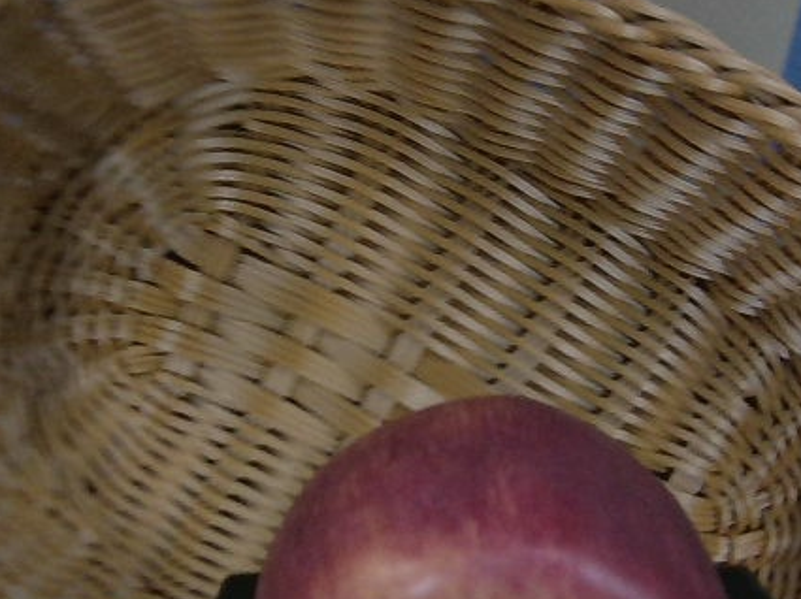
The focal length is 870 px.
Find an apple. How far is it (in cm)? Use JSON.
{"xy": [483, 577], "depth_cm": 11.8}
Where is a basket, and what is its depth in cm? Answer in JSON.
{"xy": [249, 162], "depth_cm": 25.8}
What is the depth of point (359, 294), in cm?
26.5
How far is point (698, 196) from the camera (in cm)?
24.6
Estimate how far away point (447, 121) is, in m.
0.261
